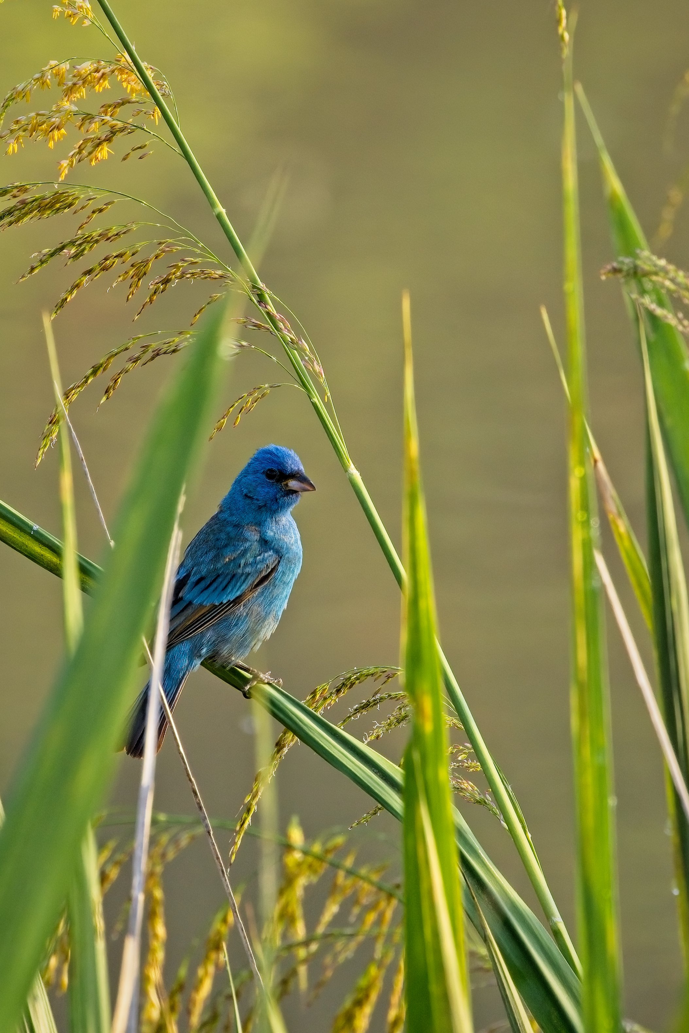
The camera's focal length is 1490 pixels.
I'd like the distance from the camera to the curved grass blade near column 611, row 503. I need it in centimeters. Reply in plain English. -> The curved grass blade near column 611, row 503 sits 51.2 centimeters from the camera.
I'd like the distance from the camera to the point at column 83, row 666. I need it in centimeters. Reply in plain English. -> The point at column 83, row 666 sits 42.9 centimeters from the camera.
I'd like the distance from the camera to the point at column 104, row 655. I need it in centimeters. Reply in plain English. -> The point at column 104, row 655 sits 42.9 centimeters from the camera.
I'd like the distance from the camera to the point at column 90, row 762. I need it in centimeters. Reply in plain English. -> The point at column 90, row 762 sits 42.6 centimeters from the camera.
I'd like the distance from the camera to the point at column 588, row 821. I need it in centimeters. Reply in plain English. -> The point at column 588, row 821 sits 45.4 centimeters from the camera.
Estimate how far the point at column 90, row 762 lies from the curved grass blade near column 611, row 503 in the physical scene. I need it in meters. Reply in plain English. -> Measured in 3D, the distance from the curved grass blade near column 611, row 503 to the point at column 90, row 762 is 0.200 meters.
